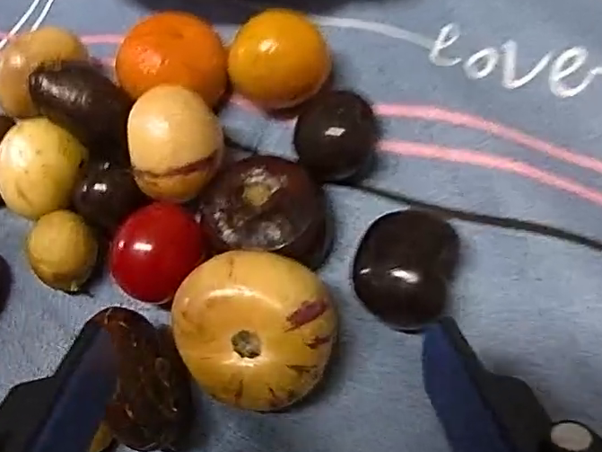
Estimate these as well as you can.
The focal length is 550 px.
Along the image's vertical axis, the brown round fruit at (256, 319) is displaced from the red tomato at (155, 250) in this direction: down.
Which way the red tomato at (155, 250) moves to reach the brown round fruit at (256, 319), left or right in the image: right.
